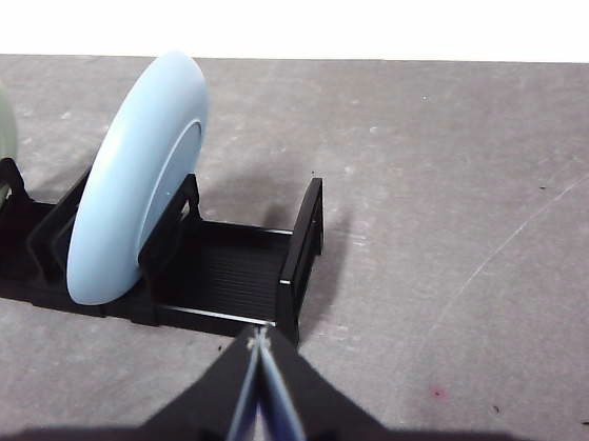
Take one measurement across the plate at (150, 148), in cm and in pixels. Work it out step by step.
True span ≈ 18.0 cm
Opposite edges: (75, 301), (194, 63)
Span in the image = √((194 − 75)² + (301 − 63)²) = 266 px
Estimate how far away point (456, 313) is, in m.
0.370
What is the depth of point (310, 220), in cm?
35.2
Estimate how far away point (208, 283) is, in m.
0.411
